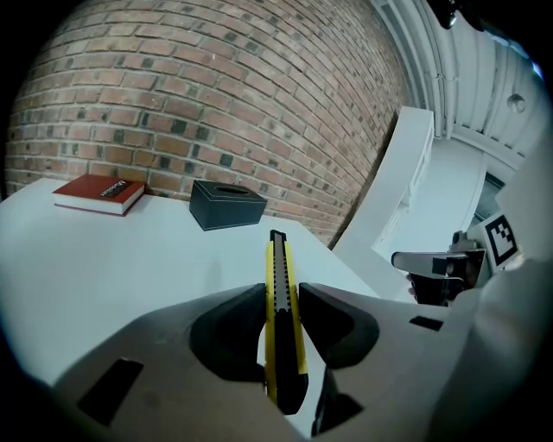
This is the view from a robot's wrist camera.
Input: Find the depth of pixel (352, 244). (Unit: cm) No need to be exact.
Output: 89
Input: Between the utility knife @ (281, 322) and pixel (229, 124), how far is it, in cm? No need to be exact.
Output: 49
